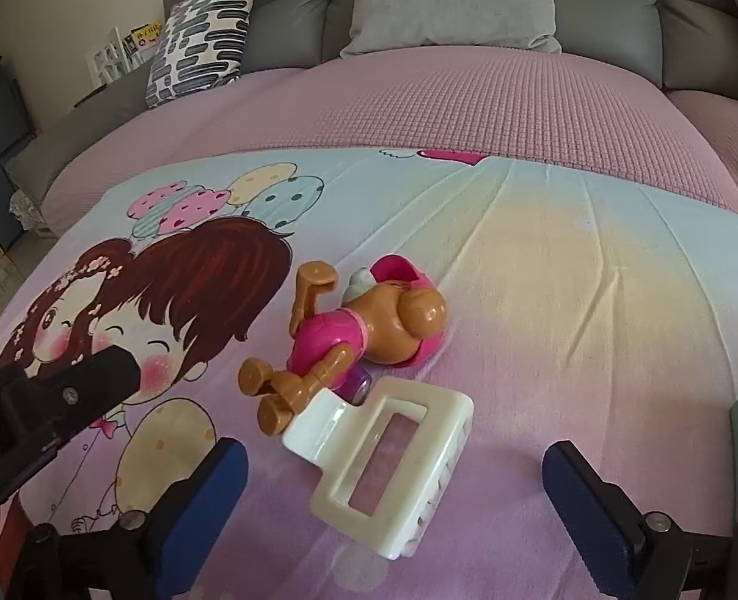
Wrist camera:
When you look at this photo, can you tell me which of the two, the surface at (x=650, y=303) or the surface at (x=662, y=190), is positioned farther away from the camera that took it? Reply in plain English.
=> Of the surface at (x=650, y=303) and the surface at (x=662, y=190), the camera is farther from the surface at (x=662, y=190).
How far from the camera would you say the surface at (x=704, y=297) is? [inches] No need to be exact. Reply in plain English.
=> From the lens, the surface at (x=704, y=297) is about 5 inches away.
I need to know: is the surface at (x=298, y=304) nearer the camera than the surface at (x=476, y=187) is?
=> yes
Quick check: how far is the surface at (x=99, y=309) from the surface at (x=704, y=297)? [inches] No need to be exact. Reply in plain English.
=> The straight-line distance between the surface at (x=99, y=309) and the surface at (x=704, y=297) is 14 inches.
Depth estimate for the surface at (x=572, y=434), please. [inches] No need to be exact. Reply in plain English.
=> Relative to the camera, the surface at (x=572, y=434) sits at a depth of 4 inches.
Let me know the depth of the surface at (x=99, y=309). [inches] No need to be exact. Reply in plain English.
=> The z-distance from the camera to the surface at (x=99, y=309) is 9 inches.
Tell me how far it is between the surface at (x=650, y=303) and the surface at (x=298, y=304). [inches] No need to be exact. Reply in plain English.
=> The straight-line distance between the surface at (x=650, y=303) and the surface at (x=298, y=304) is 6 inches.
